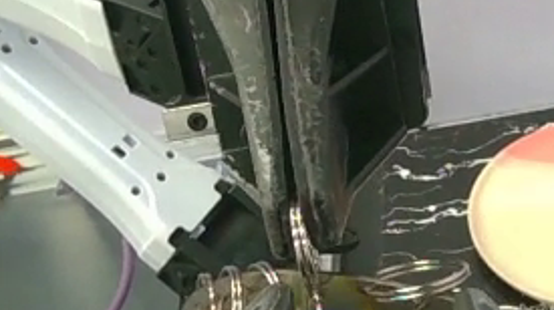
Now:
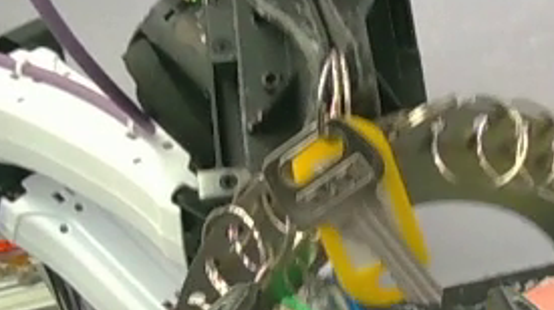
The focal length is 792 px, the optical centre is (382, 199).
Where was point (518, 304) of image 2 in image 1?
on the gripper
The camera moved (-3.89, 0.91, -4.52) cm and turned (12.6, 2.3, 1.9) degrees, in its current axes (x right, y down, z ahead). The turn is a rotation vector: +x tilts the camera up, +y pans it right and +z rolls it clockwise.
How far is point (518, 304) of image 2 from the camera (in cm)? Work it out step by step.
Match in image 1: it moves with the camera, so can't triangulate
Depth ≈ 12.7 cm
